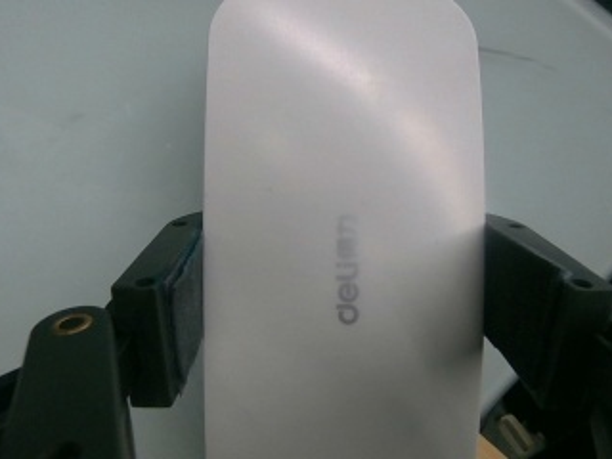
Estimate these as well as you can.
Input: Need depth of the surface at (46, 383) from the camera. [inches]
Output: 2.2 in
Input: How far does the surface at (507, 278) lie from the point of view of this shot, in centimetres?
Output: 8.6 cm
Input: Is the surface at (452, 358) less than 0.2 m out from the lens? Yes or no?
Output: yes
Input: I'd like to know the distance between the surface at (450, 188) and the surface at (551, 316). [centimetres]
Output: 3.3 cm
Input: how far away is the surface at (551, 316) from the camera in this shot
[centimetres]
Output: 7.4 cm
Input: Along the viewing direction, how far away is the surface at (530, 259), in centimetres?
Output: 8.0 cm
